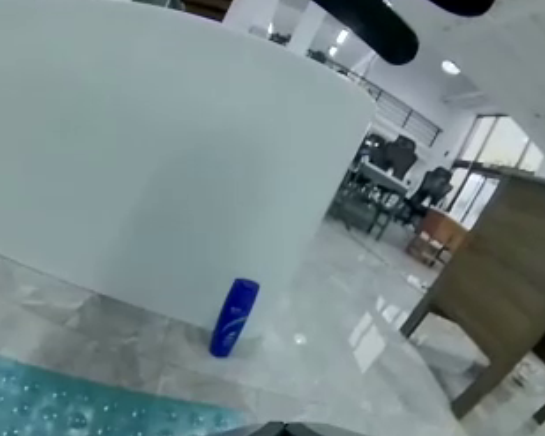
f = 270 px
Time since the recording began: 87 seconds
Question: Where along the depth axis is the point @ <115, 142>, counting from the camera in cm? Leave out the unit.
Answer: 47

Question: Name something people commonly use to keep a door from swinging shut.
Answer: A doorstop

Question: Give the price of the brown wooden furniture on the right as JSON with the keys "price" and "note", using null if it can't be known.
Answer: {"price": null, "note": "The price can't be told from the photo."}

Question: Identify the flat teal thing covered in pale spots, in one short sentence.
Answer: It looks like a mat or a piece of cloth.

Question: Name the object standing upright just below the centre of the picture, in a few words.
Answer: A blue bottle

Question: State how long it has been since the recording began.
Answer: 87 seconds

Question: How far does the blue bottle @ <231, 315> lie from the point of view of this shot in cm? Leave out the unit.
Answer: 47

